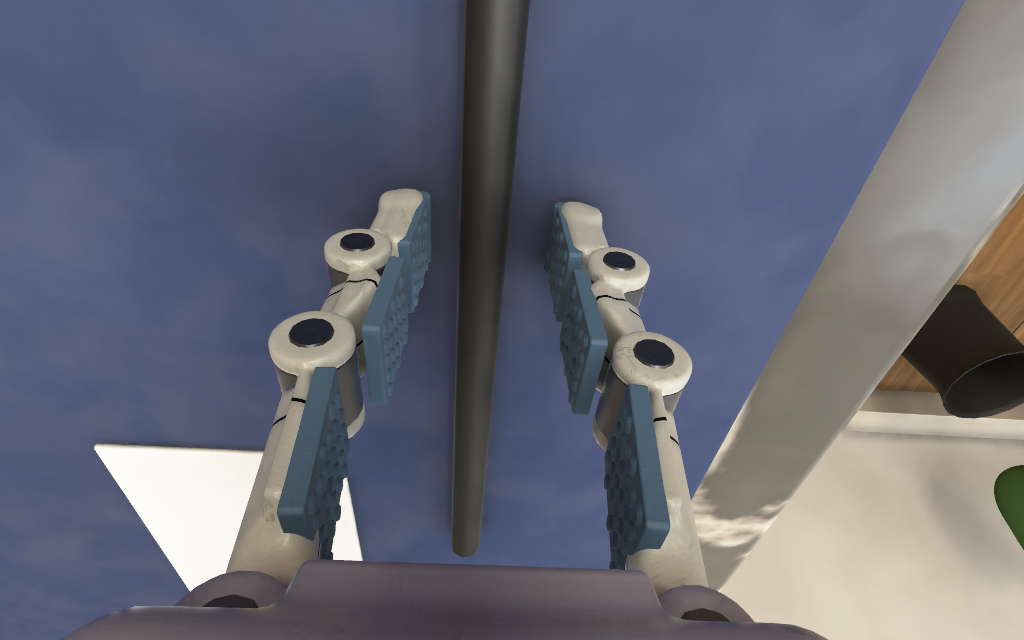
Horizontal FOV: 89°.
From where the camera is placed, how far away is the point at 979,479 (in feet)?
4.420

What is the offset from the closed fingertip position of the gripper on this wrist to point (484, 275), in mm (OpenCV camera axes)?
(-2, 2, 8)

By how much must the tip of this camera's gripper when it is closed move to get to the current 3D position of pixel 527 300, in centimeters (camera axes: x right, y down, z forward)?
(1.1, 0.8, 3.1)

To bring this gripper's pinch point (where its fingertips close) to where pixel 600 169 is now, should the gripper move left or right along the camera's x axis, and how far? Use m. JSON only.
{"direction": "right", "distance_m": 0.030}

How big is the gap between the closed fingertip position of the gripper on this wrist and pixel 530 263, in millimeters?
25

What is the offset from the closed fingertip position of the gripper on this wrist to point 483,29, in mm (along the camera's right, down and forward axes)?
(0, -46, -30)

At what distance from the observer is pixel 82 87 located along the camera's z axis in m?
0.127

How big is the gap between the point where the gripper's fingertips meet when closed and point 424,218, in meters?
0.021

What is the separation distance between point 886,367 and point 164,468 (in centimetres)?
29.7

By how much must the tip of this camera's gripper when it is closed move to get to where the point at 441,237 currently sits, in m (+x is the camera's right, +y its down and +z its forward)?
(-0.015, -0.010, 0.016)

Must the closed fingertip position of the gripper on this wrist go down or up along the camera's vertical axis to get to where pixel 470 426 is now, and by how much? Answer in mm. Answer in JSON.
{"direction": "down", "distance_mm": 53}

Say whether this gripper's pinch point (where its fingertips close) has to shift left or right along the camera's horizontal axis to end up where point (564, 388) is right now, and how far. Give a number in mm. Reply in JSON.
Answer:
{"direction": "right", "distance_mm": 26}

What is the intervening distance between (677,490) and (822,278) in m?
0.133

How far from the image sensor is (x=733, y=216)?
0.151 meters

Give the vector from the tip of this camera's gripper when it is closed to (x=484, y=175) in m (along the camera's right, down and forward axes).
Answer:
(-0.001, -0.021, -0.011)

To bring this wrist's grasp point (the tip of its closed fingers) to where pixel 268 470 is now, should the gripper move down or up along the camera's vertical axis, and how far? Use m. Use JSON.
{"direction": "down", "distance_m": 0.038}

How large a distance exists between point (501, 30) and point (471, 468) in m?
0.153

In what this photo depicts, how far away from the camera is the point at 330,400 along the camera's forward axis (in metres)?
0.085

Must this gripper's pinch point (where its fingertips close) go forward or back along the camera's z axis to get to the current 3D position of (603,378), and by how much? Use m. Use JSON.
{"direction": "back", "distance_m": 0.022}

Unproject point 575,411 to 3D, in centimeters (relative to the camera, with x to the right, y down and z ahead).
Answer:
(1.4, 2.0, 11.4)
